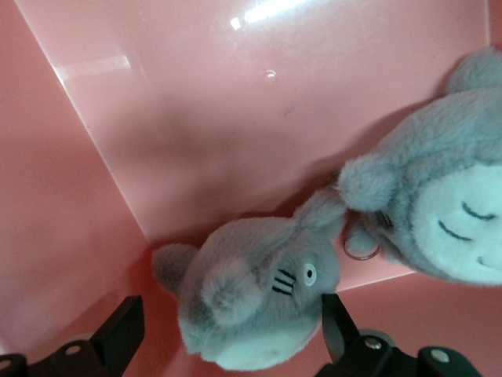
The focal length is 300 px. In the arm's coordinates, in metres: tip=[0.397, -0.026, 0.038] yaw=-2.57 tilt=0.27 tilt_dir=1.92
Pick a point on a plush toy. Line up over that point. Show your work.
Plush toy: pixel (248, 290)
Spot straight below the gripper: (232, 300)
Offset right in the picture: about 0.011 m
Offset up in the picture: about 0.034 m
Picture right, in the arm's axes = (cos(yaw), sin(yaw)) = (cos(-2.57), sin(-2.57)) = (-0.841, -0.541)
Picture up, in the arm's axes = (-sin(yaw), cos(yaw)) = (0.541, -0.841)
Move = offset right * picture right + offset up * picture up = 0.011 * (-0.841, -0.541) + 0.034 * (0.541, -0.841) = (0.009, -0.035) m
New position = tip + move = (0.397, -0.026) + (0.009, -0.035) = (0.406, -0.061) m
Distance to move = sqrt(0.009^2 + (-0.035)^2) = 0.036 m
Already lined up (within 0.02 m)? 0.036 >= 0.02, so no
